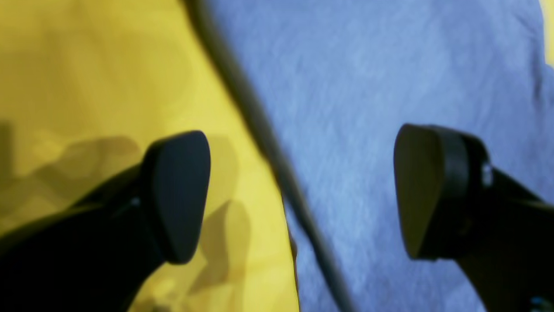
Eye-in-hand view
Find out if the t-shirt at (395, 57) is farther than 20 cm from the camera
Yes
Compute the norm of the vector from the point at (259, 138) to the bare table at (45, 38). (in centimetres) Number only.
13.4
At what distance from the camera does the point at (232, 201) appear, in centimetres? Number only.
21.7
Distance, the point at (35, 0) to the t-shirt at (395, 57), in centimetres? Number only.
29.7
Depth check: which is nearer the camera, the bare table at (45, 38) or the point at (352, 198)?
bare table at (45, 38)
